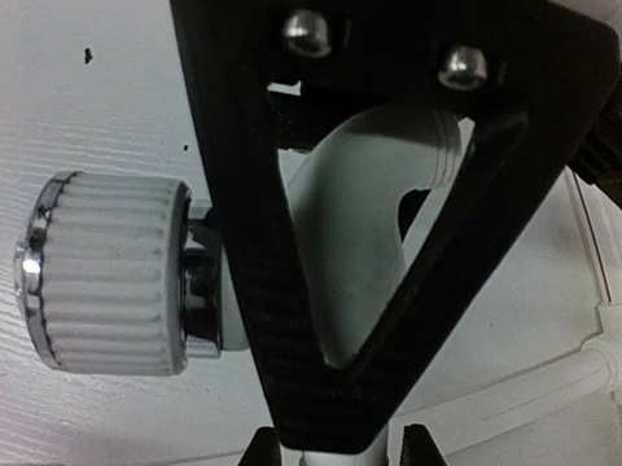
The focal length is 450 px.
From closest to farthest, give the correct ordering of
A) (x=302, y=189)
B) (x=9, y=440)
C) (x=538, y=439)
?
1. (x=302, y=189)
2. (x=9, y=440)
3. (x=538, y=439)

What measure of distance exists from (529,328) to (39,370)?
10.35 inches

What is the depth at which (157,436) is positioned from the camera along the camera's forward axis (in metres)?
0.19

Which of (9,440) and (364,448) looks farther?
(9,440)

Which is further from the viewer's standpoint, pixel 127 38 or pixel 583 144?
pixel 127 38

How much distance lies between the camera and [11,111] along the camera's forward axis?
0.21m

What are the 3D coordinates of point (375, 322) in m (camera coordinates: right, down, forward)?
(0.010, 0.015, 0.072)

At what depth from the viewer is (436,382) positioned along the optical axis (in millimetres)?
215

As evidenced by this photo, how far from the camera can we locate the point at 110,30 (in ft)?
0.77

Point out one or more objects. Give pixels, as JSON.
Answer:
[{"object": "white water faucet", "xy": [350, 198]}]

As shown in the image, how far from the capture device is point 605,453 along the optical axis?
0.22m

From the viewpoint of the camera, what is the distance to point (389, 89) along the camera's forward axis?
0.195ft

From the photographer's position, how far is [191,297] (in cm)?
7.7

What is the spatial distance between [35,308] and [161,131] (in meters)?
0.17

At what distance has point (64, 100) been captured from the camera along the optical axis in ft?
0.72

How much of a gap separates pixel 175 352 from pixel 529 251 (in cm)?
22.3

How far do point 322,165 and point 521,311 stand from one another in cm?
20.2

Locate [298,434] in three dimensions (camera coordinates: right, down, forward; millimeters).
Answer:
(-3, 35, 73)
